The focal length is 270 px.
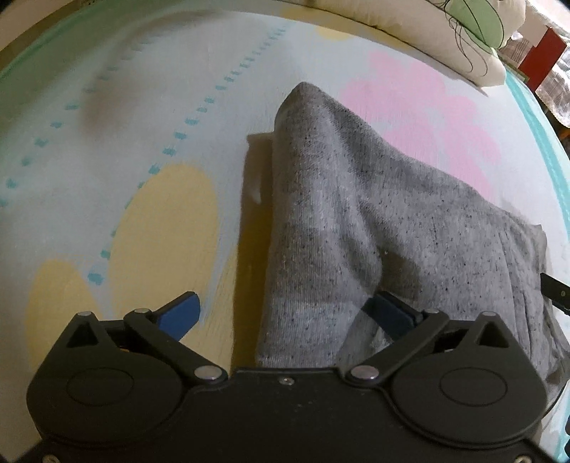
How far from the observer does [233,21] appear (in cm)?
28.8

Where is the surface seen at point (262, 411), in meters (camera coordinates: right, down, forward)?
(-0.006, 0.038, 0.049)

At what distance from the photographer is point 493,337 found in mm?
70

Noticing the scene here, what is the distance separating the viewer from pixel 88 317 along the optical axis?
0.077 m

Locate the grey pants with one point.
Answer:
[356,221]

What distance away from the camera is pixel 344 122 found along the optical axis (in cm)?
16.6

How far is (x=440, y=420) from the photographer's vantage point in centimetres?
4.1

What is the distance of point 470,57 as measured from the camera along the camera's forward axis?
313mm

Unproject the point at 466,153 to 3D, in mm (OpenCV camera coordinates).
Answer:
(200, -96, 243)

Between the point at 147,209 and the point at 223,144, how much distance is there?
74 mm

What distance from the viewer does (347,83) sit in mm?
250

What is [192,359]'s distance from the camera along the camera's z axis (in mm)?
65

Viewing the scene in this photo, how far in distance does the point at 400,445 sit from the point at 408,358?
0.102 feet

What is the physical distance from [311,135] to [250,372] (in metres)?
0.134

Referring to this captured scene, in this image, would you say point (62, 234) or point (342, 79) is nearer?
point (62, 234)

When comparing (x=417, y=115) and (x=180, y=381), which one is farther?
(x=417, y=115)

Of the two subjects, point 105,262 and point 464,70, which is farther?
point 464,70

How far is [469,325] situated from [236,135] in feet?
0.635
